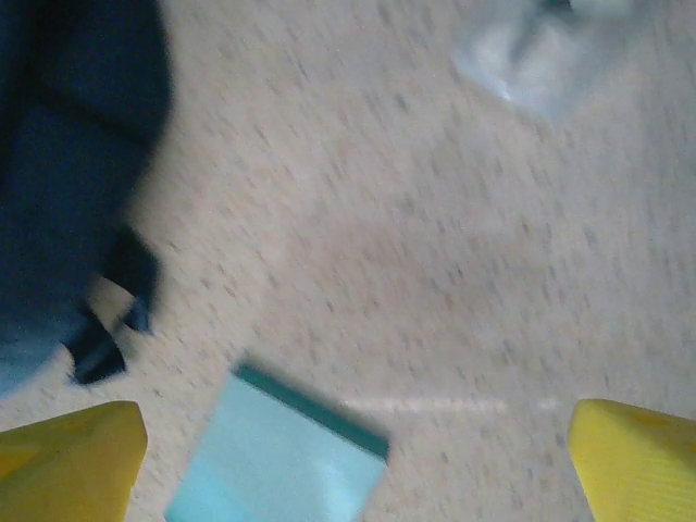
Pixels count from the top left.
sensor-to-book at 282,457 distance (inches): 7
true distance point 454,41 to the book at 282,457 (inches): 7
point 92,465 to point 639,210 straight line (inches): 7
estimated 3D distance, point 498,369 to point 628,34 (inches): 5
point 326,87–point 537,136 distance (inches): 3
